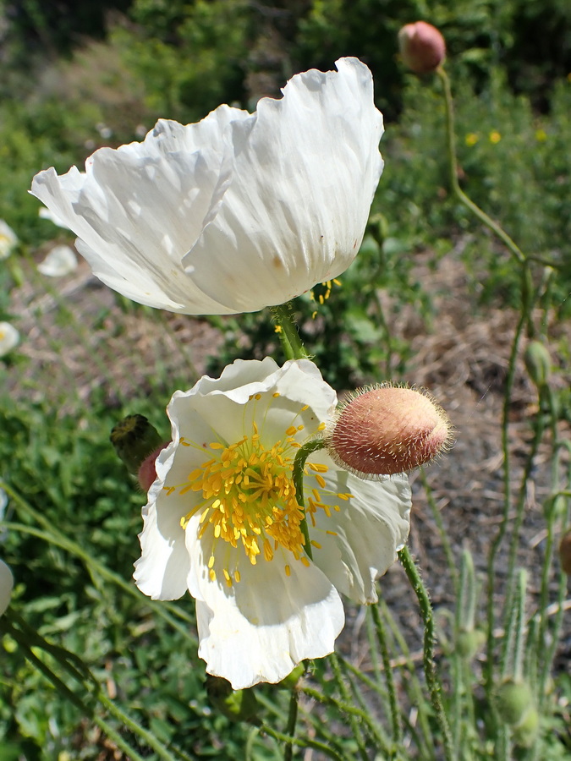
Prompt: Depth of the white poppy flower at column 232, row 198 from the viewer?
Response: 17.6 cm.

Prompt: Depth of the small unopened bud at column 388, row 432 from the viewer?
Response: 17.2 cm.

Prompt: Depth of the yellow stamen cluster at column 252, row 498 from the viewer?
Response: 20.1 cm.

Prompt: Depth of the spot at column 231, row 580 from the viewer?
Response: 20.0 cm.

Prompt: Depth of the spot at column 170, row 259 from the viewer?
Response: 18.7 cm.

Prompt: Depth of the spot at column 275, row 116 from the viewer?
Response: 17.3 cm.

